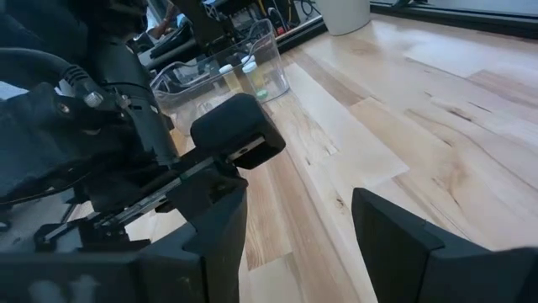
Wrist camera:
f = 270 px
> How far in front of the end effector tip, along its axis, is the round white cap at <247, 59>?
40.7 cm
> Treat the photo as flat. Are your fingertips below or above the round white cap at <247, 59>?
Below
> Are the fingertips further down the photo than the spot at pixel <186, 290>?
No
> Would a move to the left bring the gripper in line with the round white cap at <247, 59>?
Yes
